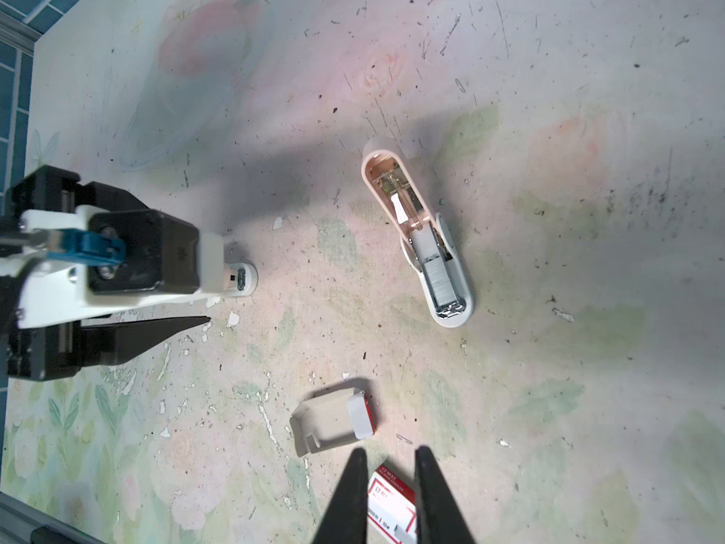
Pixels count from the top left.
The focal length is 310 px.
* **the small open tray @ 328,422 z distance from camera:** 228 millimetres
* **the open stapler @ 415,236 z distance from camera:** 195 millimetres
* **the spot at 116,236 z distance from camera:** 129 millimetres
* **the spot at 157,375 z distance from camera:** 345 millimetres
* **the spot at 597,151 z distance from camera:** 168 millimetres
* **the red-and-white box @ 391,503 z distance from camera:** 191 millimetres
